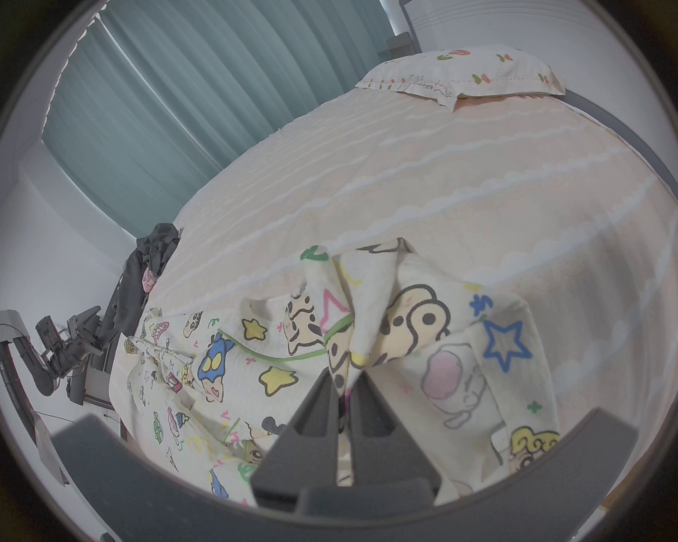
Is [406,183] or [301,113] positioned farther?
[301,113]

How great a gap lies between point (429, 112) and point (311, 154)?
0.24m

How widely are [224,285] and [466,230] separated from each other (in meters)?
0.28

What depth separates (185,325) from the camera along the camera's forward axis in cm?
21.1

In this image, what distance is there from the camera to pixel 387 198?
0.567 feet

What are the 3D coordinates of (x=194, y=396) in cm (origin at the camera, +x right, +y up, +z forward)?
(-15.6, -13.4, 14.0)

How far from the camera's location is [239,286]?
208 millimetres

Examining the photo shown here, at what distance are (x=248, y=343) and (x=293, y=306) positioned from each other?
4.2cm

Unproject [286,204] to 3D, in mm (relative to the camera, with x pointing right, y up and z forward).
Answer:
(-77, 100, 257)

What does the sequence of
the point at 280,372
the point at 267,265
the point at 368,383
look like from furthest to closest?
the point at 267,265 > the point at 280,372 > the point at 368,383

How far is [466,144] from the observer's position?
166mm

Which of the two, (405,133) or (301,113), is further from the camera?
(301,113)

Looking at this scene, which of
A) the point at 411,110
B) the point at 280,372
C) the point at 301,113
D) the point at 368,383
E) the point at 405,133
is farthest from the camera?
the point at 301,113

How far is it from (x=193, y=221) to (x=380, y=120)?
0.73 m

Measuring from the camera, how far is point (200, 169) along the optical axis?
1.23 m

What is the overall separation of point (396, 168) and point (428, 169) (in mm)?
38

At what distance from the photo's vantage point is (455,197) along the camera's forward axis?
13.9 cm

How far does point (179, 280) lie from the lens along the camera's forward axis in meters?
0.33

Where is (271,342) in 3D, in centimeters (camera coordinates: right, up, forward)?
(-4.8, -5.0, 12.0)

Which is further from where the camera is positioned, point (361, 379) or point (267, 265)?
point (267, 265)

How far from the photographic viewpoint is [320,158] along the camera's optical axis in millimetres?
303

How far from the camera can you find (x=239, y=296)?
0.648ft

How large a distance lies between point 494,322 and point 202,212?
0.81 meters
